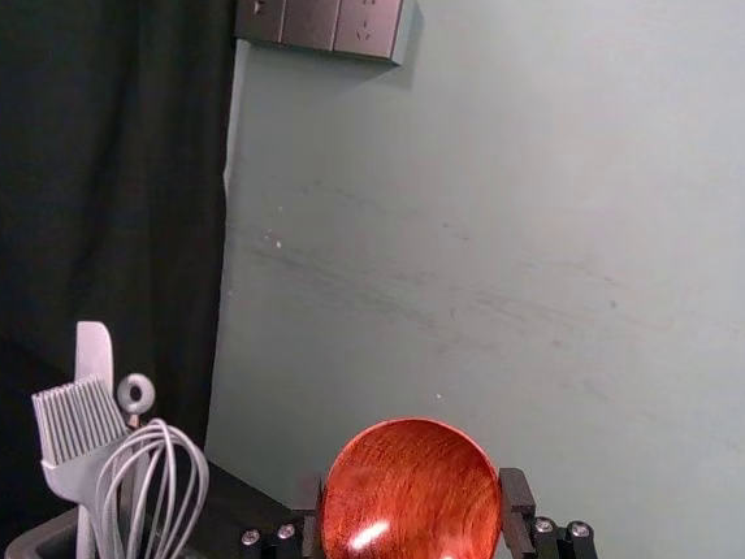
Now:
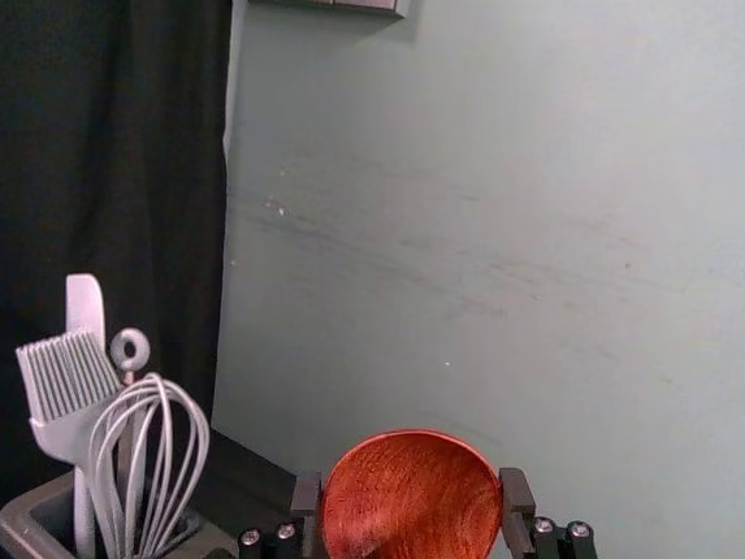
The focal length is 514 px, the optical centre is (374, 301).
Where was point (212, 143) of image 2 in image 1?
[213, 178]
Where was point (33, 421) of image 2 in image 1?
[44, 463]
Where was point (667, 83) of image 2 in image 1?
[648, 134]
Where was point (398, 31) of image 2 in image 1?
[394, 78]
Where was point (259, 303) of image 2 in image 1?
[255, 334]
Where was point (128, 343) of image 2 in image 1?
[134, 388]
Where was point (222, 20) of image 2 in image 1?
[226, 62]
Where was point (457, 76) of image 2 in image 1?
[449, 121]
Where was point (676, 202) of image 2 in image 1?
[658, 245]
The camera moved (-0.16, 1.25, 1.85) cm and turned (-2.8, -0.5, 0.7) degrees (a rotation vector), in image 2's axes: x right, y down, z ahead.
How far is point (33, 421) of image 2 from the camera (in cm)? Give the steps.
Same point in image 1: (44, 463)
Lens distortion: small
Corrected for the turn = (44, 463) rotated by (2.8, 0.5, -0.7) degrees = (57, 439)
Disparity in x = 57 - 33 = 24 px
Pixels from centre = 57 - 374 = -317 px
Depth = (focal length * move right - pixels from centre * move ahead) / disparity = (514 * (-0.16) - (-317) * 1.85) / 24 = (-82.24 - (-586.45)) / 24 = 504.21 / 24 = 21.0 cm
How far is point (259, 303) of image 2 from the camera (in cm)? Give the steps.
Same point in image 1: (255, 334)
Lens distortion: small
Corrected for the turn = (255, 334) rotated by (2.8, 0.5, -0.7) degrees = (260, 310)
Disparity in y = 310 - 303 = 7 px, too small to triangulate
Depth: about 87.6 cm
